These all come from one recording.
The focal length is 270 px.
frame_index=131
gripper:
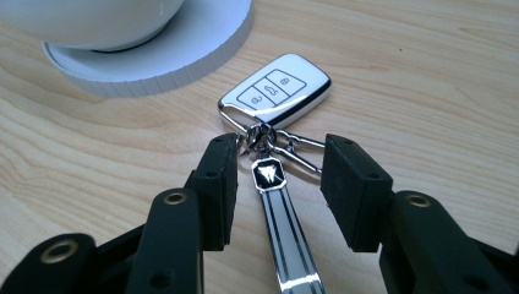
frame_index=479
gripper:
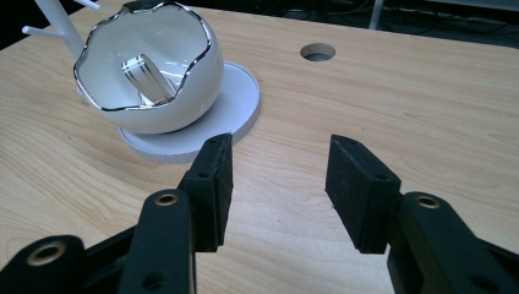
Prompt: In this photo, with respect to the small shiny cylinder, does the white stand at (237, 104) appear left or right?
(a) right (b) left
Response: (a) right

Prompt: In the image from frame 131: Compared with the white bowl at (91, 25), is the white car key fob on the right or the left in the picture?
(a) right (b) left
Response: (a) right

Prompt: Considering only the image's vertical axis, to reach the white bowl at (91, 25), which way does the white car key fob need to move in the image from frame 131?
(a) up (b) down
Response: (a) up

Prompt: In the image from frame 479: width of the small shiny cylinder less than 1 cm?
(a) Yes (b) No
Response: (b) No

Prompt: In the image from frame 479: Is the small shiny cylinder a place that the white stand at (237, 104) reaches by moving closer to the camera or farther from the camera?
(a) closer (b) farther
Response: (a) closer

